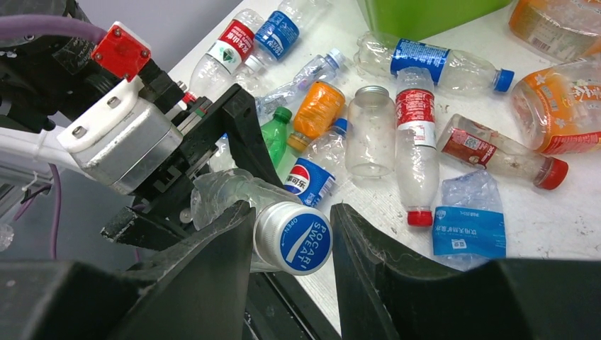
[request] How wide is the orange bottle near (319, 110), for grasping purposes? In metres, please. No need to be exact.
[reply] approximately 0.06 metres
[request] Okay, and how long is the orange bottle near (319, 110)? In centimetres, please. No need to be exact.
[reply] approximately 12 centimetres
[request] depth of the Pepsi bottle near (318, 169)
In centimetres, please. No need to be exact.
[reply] approximately 47 centimetres
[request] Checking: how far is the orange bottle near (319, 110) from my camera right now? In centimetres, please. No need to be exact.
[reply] approximately 49 centimetres
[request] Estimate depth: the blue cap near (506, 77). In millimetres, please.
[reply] approximately 428 millimetres
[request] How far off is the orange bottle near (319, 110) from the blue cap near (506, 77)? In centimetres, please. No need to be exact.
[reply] approximately 27 centimetres
